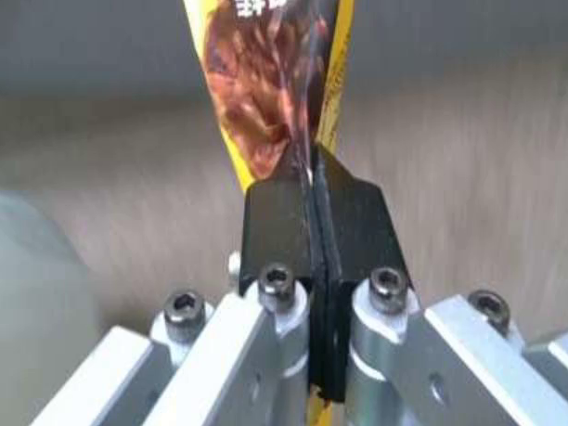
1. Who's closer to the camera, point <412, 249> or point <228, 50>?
The closer one is point <228, 50>.
